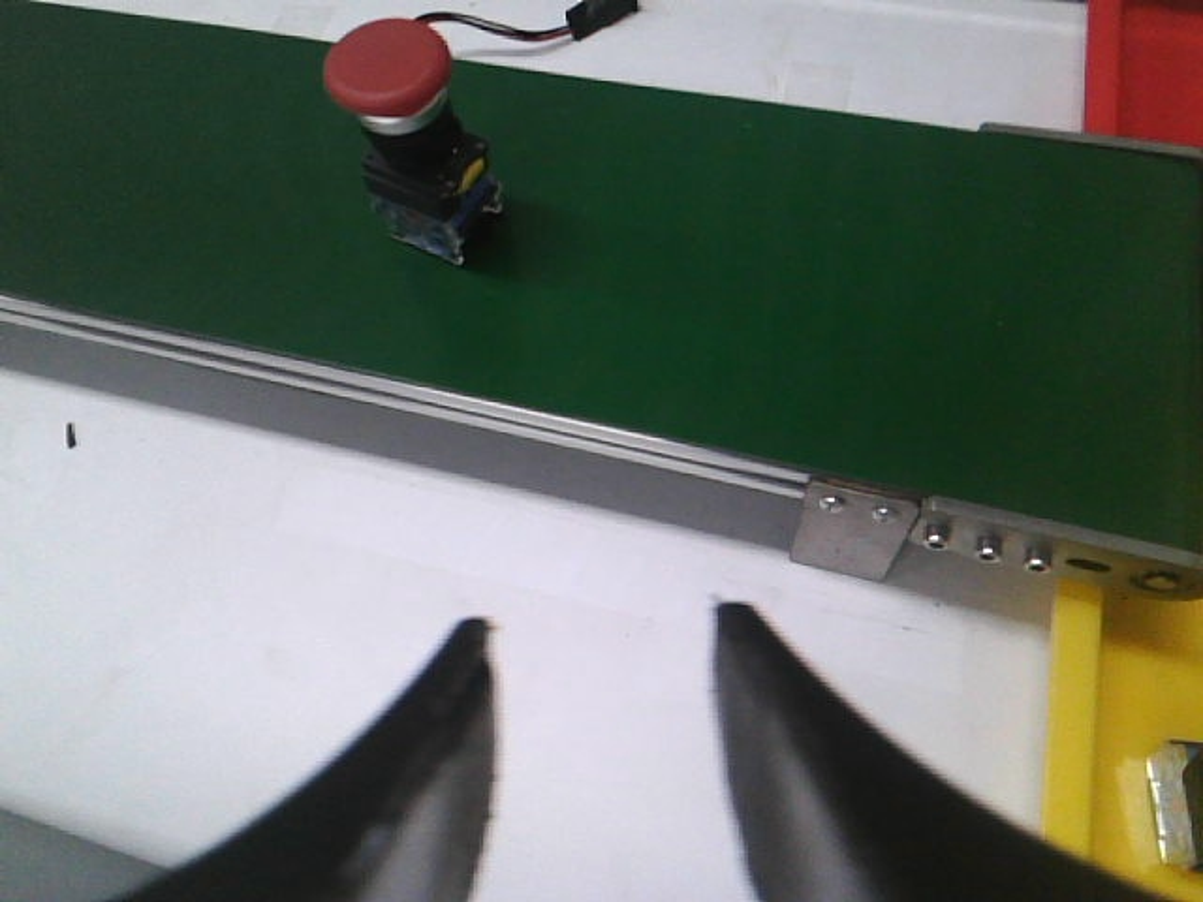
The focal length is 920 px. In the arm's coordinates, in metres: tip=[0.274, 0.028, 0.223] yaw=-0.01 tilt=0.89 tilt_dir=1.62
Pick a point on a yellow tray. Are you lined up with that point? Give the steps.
Yellow tray: pixel (1128, 735)
Going straight down, the gripper lands at: (664, 863)
Gap right in the picture ~ 0.151 m
Gap up in the picture ~ 0.036 m
Picture right, in the arm's axes = (cos(yaw), sin(yaw)) = (cos(-0.01), sin(-0.01)) = (1.000, -0.010)
Picture up, in the arm's axes = (-sin(yaw), cos(yaw)) = (0.010, 1.000)
Move = gap right * picture right + gap up * picture up = 0.151 * (1.000, -0.010) + 0.036 * (0.010, 1.000) = (0.151, 0.034) m
Target = tip + move = (0.274, 0.028) + (0.151, 0.034) = (0.425, 0.062) m
Length of the move = sqrt(0.151**2 + 0.034**2) = 0.155 m
Lined up (within 0.02 m)? 0.155 >= 0.02, so no
